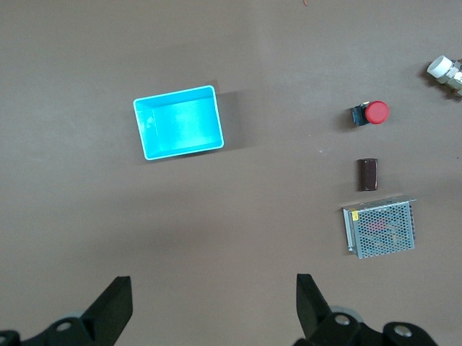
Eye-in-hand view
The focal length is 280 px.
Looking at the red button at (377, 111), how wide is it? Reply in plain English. Maybe 3.9 cm.
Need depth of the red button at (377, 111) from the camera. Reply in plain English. Around 46.4 cm.
